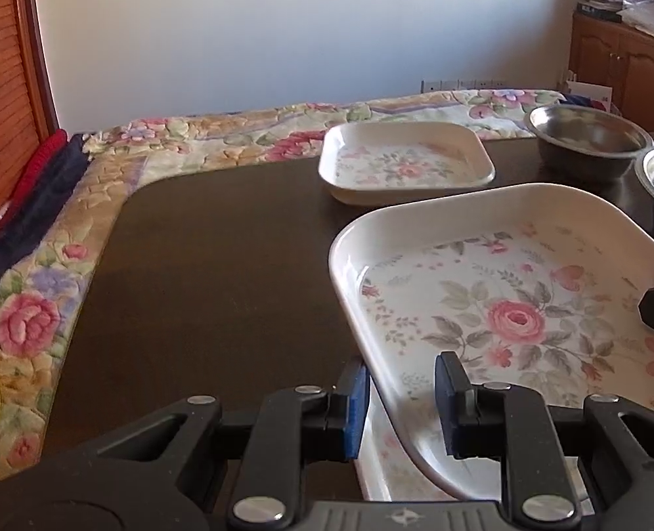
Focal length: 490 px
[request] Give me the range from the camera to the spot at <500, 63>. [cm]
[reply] 203.4 cm
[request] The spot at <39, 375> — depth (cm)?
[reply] 57.1 cm
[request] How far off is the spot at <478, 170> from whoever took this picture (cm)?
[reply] 40.3 cm
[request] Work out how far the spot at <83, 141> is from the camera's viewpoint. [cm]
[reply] 116.8 cm
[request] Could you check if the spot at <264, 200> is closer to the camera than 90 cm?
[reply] yes
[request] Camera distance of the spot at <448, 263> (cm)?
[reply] 20.0 cm
